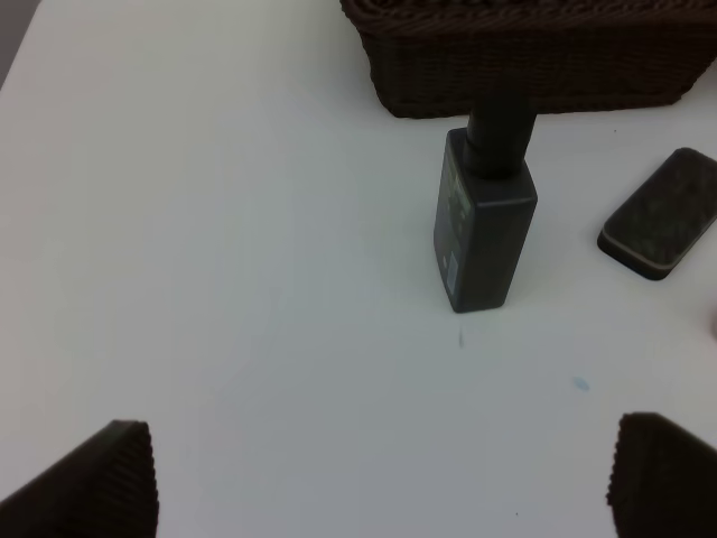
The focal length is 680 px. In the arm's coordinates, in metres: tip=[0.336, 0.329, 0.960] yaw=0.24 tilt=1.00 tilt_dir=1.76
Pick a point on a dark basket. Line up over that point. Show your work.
Dark basket: at (527, 56)
Where the gripper would land: below the picture
Error right in the picture ≈ 0.123 m
Error up in the picture ≈ 0.335 m
Picture right, in the arm's axes = (cos(yaw), sin(yaw)) = (cos(0.24), sin(0.24)) = (0.971, 0.238)
Picture up, in the arm's axes = (-sin(yaw), cos(yaw)) = (-0.238, 0.971)
Move = error right × picture right + error up × picture up = 0.123 × (0.971, 0.238) + 0.335 × (-0.238, 0.971) = (0.040, 0.355) m
Goal = tip + move = (0.336, 0.329) + (0.040, 0.355) = (0.376, 0.684) m
Length of the move = √(0.040² + 0.355²) = 0.357 m
Lined up before moving (within 0.02 m)? 0.357 ≥ 0.02, so no
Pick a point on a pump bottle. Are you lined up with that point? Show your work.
Pump bottle: at (484, 230)
Where the gripper would land: below the picture
Error right in the picture ≈ 0.071 m
Error up in the picture ≈ 0.169 m
Picture right, in the arm's axes = (cos(yaw), sin(yaw)) = (cos(0.24), sin(0.24)) = (0.971, 0.238)
Picture up, in the arm's axes = (-sin(yaw), cos(yaw)) = (-0.238, 0.971)
Move = error right × picture right + error up × picture up = 0.071 × (0.971, 0.238) + 0.169 × (-0.238, 0.971) = (0.029, 0.181) m
Goal = tip + move = (0.336, 0.329) + (0.029, 0.181) = (0.365, 0.510) m
Length of the move = √(0.029² + 0.181²) = 0.183 m
Lined up (within 0.02 m)? 0.183 ≥ 0.02, so no
